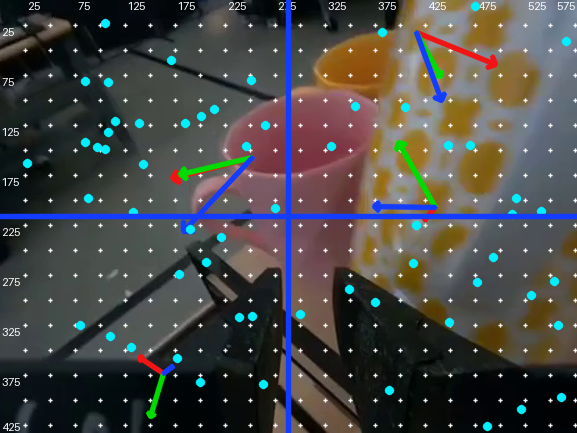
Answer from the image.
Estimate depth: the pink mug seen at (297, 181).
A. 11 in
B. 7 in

B

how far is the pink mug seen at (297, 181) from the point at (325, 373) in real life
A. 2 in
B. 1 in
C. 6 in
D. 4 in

D

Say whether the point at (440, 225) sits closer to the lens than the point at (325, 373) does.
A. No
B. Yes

B

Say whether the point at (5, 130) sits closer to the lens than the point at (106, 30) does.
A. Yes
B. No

A

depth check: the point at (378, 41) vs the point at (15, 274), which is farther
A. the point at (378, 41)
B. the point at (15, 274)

B

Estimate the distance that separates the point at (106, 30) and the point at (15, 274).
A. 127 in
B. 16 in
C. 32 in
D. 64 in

A

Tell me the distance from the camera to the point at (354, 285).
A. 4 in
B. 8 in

A

